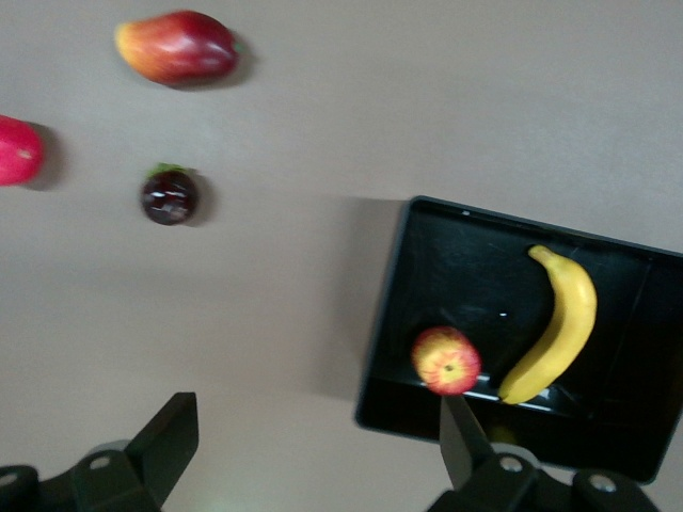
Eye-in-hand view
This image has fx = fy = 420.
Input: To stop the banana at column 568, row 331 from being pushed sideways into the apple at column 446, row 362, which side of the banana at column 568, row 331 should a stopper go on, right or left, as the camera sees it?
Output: left
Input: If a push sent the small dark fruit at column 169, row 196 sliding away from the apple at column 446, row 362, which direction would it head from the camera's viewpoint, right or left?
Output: left
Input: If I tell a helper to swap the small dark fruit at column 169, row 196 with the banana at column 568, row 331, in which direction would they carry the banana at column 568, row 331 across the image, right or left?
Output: left
